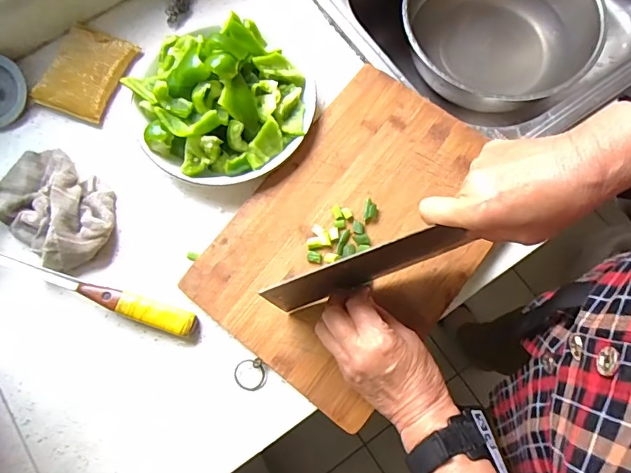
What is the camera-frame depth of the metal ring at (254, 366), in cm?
44.5
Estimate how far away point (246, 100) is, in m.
0.45
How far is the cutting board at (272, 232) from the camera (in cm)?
46.5
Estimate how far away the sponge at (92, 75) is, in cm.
53.8
